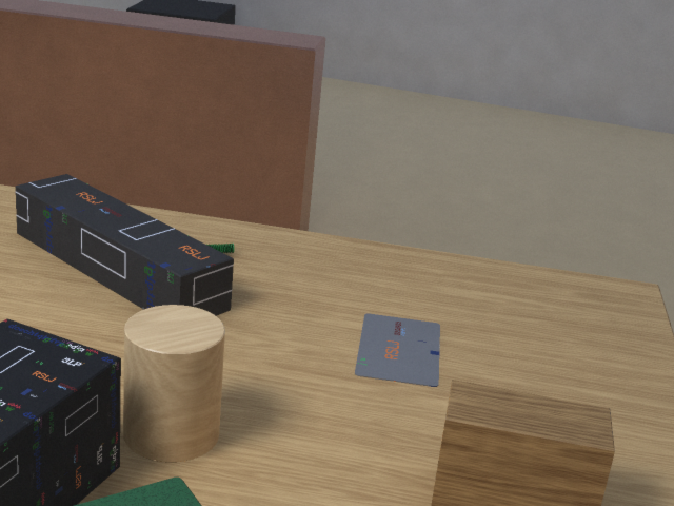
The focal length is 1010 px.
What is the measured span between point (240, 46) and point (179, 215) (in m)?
1.379

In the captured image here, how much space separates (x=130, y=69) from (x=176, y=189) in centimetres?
29.1

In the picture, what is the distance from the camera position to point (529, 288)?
792 millimetres

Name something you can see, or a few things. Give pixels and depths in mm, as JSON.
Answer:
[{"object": "cylinder", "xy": [173, 382], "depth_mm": 526}, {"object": "box", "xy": [122, 246], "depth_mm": 696}, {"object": "block", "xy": [521, 450], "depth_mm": 508}]

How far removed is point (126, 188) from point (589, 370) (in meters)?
1.802

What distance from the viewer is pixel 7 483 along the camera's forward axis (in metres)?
0.447

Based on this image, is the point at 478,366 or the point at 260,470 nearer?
the point at 260,470

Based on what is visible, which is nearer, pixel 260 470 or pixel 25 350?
pixel 25 350

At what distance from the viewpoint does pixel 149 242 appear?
27.63 inches

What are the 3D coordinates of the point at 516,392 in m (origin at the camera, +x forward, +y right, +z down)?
(0.539, 0.095, 0.074)

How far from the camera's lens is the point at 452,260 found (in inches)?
32.47

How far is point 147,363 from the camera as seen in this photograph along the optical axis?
0.523m

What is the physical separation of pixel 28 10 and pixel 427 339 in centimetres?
180.8

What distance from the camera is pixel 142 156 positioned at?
2.307 metres

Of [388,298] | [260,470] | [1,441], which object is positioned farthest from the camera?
[388,298]

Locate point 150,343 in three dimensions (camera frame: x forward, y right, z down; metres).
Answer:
(0.525, -0.097, 0.047)

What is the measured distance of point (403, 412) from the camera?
61.5 cm

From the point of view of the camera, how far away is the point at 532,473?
1.681 feet
